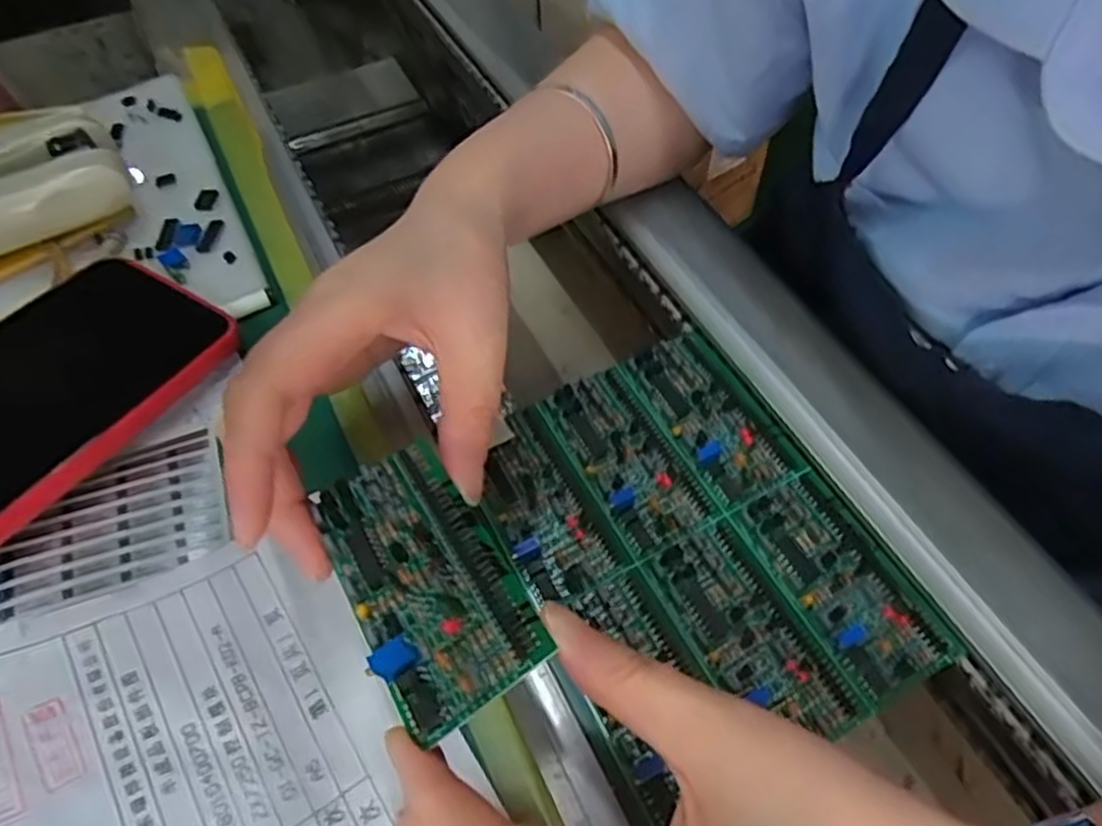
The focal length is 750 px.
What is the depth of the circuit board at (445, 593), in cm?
20.8
